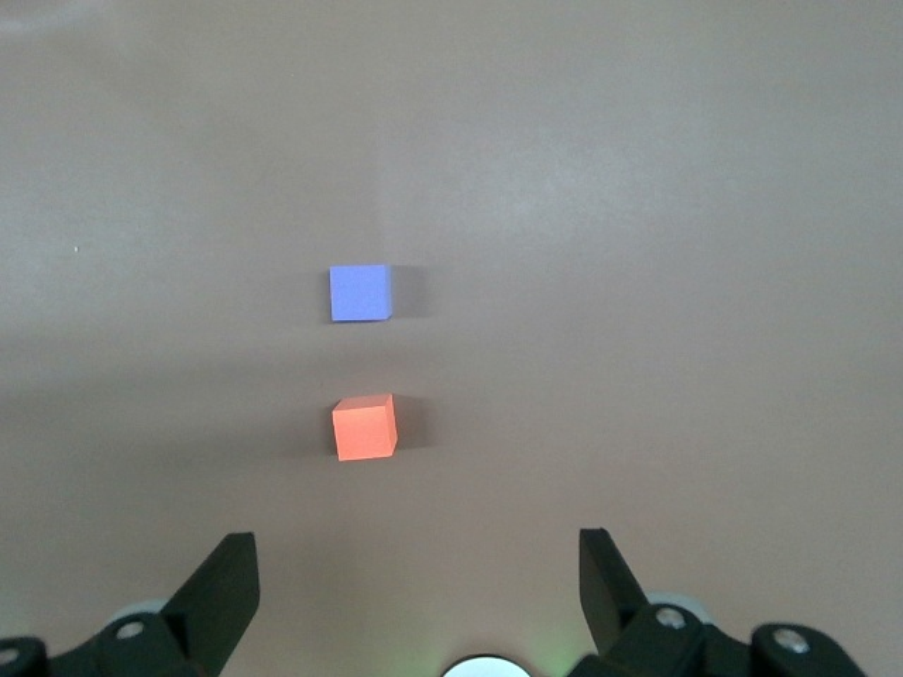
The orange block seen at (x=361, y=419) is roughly 3 inches across.
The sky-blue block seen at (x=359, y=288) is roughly 3 inches across.
